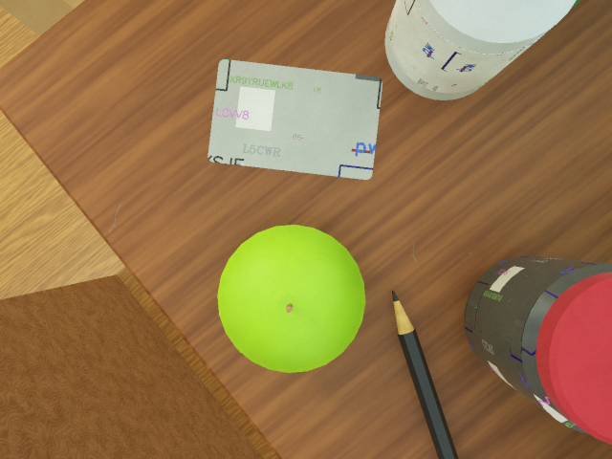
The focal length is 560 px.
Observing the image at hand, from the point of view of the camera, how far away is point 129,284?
1165mm

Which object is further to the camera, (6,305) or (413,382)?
(6,305)

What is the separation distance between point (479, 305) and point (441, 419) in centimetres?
6.4

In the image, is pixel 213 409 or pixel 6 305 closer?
pixel 6 305

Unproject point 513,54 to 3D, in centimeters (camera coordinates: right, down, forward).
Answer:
(8.3, -7.0, 22.4)

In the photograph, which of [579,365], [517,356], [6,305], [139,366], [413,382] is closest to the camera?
[579,365]

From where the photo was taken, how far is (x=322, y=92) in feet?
0.963

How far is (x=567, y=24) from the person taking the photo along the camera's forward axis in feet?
0.967

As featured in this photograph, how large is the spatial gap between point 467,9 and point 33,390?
640 mm

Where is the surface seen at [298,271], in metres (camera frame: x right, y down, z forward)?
(-0.003, 0.017, 0.233)

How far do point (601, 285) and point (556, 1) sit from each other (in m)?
0.100

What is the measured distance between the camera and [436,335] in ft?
0.963

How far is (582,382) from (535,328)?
0.081 ft

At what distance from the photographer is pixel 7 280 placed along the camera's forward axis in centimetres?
116.5

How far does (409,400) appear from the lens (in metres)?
0.293

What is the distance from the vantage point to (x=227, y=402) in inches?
45.78

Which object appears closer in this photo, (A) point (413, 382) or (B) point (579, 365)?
(B) point (579, 365)

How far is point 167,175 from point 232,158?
35 millimetres

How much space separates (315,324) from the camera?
0.233 m

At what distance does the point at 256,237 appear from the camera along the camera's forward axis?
251 millimetres

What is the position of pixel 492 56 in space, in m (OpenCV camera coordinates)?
(0.073, -0.068, 0.222)

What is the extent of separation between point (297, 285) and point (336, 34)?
0.141 metres

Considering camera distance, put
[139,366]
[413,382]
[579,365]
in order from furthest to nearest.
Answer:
[139,366] → [413,382] → [579,365]
